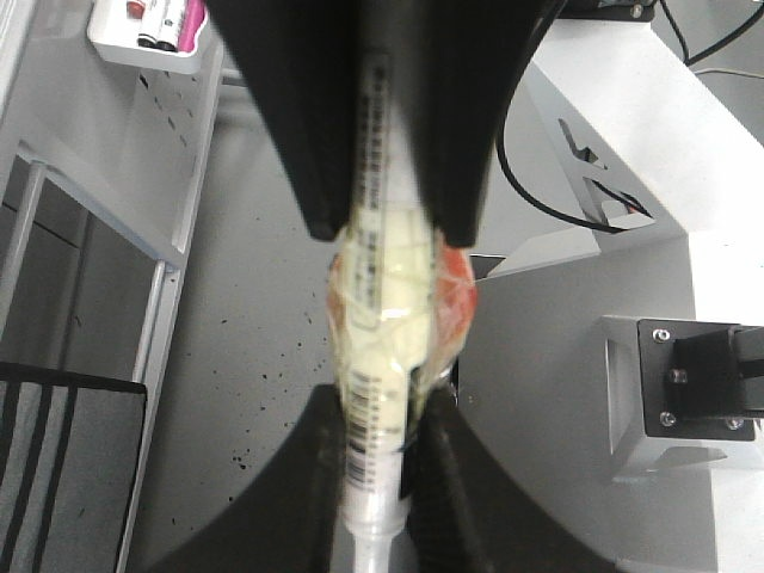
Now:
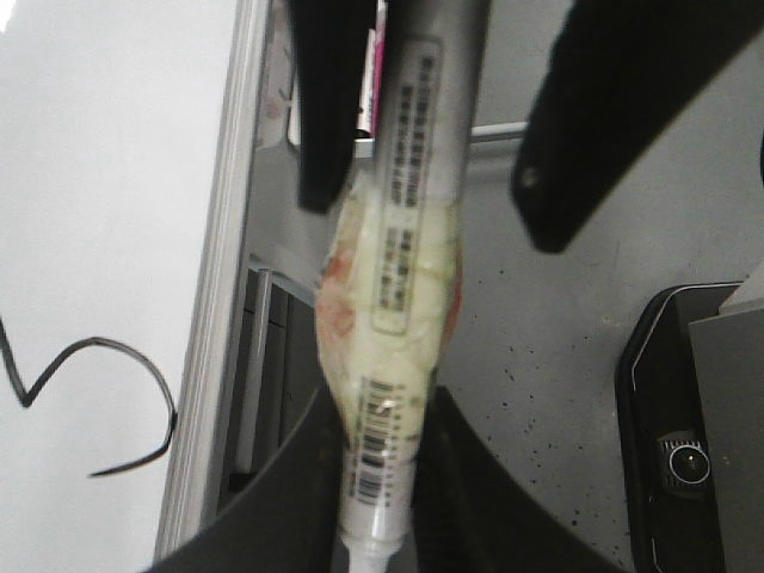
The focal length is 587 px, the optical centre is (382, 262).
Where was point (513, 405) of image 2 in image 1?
[309, 346]
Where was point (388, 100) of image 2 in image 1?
moved
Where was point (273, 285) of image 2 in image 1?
[48, 181]
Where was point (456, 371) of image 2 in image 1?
[260, 311]
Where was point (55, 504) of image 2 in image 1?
out of view
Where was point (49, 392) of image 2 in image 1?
out of view
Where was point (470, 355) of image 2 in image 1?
[276, 297]
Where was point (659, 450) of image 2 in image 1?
hidden
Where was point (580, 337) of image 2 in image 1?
hidden
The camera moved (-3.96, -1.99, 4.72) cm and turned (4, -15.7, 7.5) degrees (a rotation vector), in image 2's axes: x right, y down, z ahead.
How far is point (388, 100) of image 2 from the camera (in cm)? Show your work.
In image 1: it moved, so can't triangulate
Estimated depth ≈ 8.0 cm
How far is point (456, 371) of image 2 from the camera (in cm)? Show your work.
In image 1: (260, 311)
Lens distortion: small
Corrected for the turn = (260, 311) rotated by (-4, 15.7, -7.5) degrees = (432, 356)
Shift in x = 432 - 456 = -24 px
Pixels from centre = 432 - 382 = 50 px
Depth = (focal length × move right - pixels from centre × move ahead) / shift = (587 × (-3.96) - 50 × 4.72) / (-24) = (-2324.52 - 236) / (-24) = -2560.52 / (-24) = 106.7 cm
